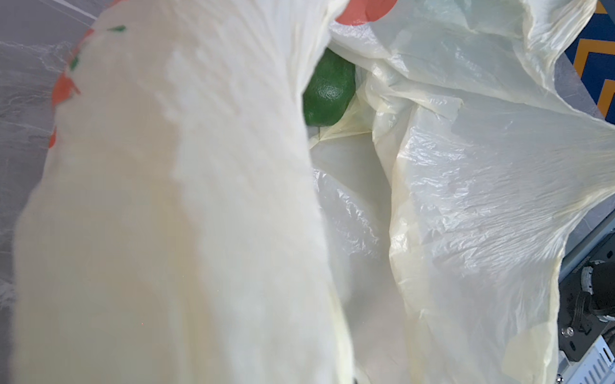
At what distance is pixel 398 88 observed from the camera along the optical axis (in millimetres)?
235

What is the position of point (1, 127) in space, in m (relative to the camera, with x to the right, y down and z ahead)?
(-0.227, -0.044, 0.272)

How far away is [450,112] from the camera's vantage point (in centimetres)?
22.2

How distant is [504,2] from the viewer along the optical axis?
0.516ft

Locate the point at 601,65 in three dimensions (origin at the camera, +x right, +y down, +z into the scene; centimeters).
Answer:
(53.3, -21.3, 54.0)

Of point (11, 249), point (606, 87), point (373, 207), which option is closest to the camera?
point (11, 249)

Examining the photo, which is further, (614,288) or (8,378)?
(614,288)

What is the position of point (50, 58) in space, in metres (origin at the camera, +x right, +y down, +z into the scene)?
(-0.210, -0.102, 0.299)

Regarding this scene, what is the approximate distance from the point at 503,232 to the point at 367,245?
14.1cm

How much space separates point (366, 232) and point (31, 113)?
0.291 metres

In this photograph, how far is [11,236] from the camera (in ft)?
0.821

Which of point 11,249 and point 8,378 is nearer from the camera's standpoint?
point 8,378

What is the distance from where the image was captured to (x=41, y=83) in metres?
0.290

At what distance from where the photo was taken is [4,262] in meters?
0.244

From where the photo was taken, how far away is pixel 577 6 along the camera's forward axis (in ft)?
0.462

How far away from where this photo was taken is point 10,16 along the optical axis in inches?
11.89

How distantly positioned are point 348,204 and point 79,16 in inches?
11.28

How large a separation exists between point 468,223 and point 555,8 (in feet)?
0.390

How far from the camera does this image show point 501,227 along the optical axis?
19.2cm

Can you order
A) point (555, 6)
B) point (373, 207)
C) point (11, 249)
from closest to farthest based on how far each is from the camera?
1. point (555, 6)
2. point (11, 249)
3. point (373, 207)

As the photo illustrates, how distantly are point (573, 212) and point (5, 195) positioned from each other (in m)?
0.377

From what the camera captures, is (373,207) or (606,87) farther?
(606,87)

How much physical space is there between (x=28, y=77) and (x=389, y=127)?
0.960 feet
